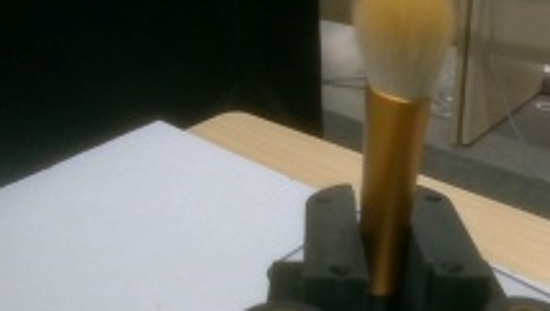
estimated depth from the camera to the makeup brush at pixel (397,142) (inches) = 3.2
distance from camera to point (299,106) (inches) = 58.4
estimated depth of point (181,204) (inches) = 18.0
